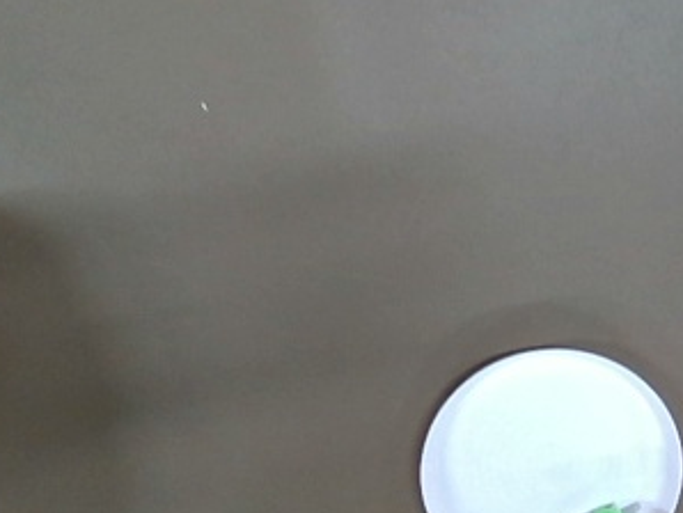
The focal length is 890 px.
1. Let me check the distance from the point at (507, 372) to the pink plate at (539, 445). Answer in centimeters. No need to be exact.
6 cm
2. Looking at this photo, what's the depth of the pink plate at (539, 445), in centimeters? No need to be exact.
61 cm
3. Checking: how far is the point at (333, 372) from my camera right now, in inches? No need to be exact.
25 in
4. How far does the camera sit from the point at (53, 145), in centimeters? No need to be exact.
62 cm
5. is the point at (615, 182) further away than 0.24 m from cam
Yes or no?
yes
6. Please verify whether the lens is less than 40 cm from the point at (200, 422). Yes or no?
no
